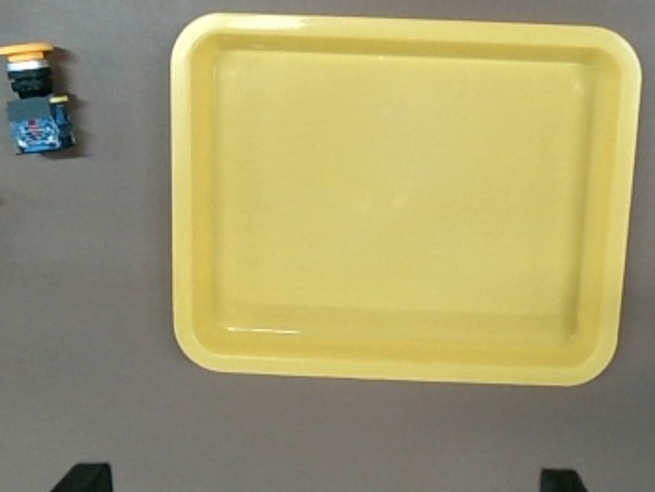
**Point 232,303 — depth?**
Roughly 580 mm.

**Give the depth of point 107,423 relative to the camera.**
Roughly 610 mm.

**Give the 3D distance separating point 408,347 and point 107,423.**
Roughly 255 mm.

